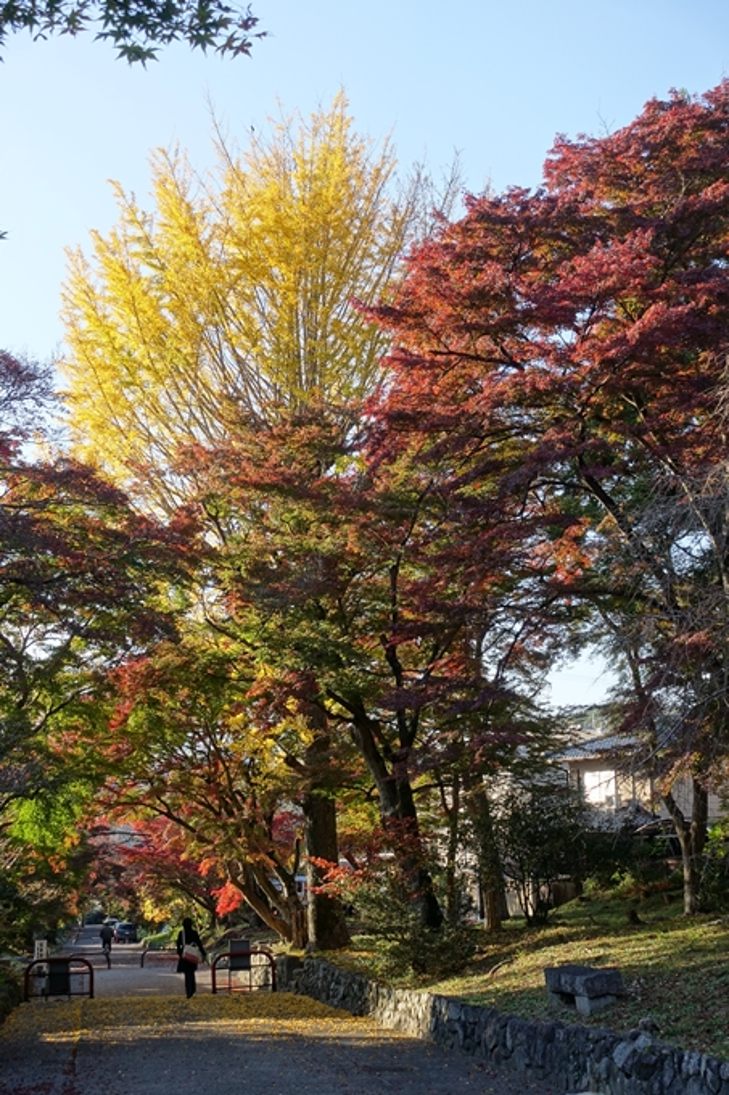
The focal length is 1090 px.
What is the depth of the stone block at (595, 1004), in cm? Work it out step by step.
Opposite edges: (574, 1003), (615, 1003)
True size ≈ 37.2 cm
Size in pixels = 615 - 574 = 41 px
Distance from the camera = focal length · true size / size in pixels = 1090 · 37.2 / 41 = 989.0 cm
